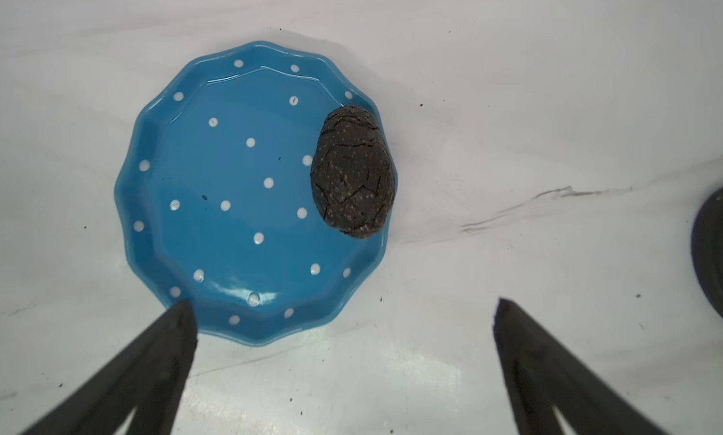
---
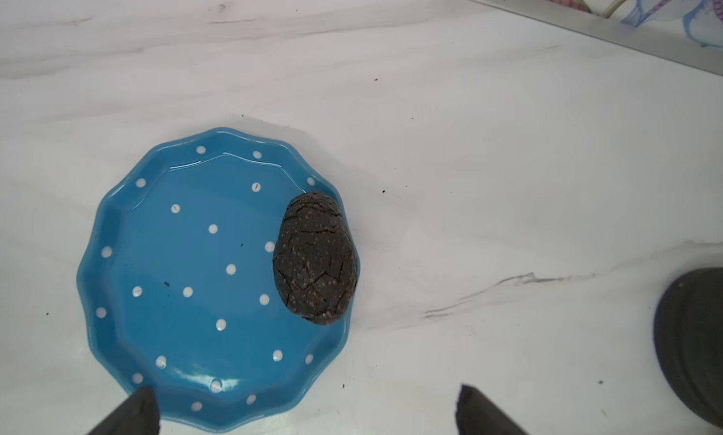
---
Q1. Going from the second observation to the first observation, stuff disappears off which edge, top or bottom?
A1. Top.

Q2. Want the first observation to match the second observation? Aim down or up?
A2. Up.

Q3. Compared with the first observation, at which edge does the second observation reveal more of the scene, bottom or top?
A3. Top.

